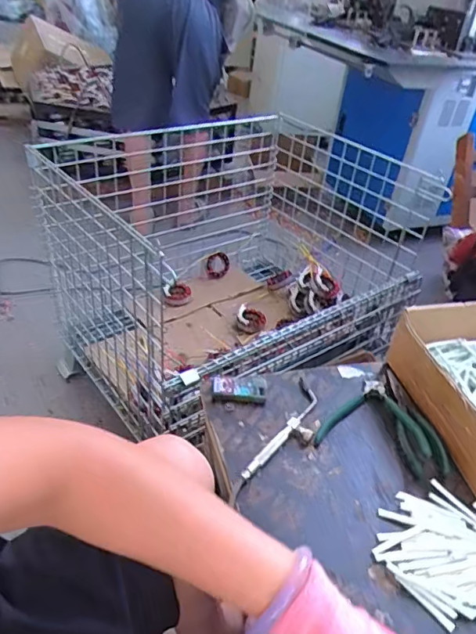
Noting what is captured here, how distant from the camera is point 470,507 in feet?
1.738

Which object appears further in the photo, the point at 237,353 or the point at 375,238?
the point at 375,238

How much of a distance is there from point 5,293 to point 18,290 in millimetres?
43

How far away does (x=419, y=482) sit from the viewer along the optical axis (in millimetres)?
550

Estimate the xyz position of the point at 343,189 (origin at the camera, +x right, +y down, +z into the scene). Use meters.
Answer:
(0.298, -0.362, 1.414)

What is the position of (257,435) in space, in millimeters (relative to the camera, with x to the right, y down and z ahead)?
(22, 138, 581)

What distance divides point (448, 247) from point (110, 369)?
2.905ft

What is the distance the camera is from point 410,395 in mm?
628

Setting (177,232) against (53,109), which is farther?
(53,109)

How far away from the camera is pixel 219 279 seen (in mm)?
1656

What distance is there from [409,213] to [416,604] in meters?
1.036

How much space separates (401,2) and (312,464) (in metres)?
1.993

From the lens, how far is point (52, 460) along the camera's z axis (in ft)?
1.047

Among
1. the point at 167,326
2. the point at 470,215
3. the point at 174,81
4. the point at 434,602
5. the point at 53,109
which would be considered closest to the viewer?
the point at 434,602

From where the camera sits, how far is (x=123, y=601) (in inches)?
17.52

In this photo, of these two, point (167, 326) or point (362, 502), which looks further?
point (167, 326)

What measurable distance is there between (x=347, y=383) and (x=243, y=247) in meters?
1.136

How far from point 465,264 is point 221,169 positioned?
769mm

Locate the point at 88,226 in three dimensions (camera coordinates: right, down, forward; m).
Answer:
(-0.324, -0.197, 1.087)

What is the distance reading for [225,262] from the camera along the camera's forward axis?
168.2 cm

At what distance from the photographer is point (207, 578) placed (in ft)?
1.112

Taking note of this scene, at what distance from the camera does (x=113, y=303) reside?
45.27 inches

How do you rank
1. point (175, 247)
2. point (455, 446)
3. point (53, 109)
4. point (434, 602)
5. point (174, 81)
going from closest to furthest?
point (434, 602) < point (455, 446) < point (175, 247) < point (174, 81) < point (53, 109)
